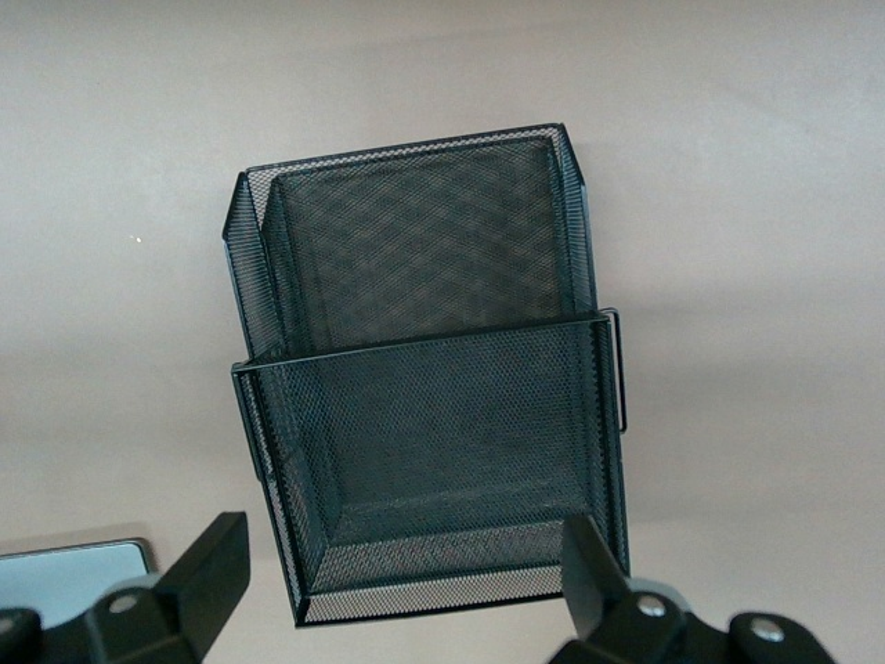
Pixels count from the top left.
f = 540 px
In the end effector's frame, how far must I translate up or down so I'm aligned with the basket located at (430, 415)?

5.7 cm down

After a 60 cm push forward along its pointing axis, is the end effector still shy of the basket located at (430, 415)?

no

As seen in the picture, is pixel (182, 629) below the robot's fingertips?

yes

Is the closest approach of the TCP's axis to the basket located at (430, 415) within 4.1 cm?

no

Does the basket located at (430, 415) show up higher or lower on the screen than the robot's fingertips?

higher

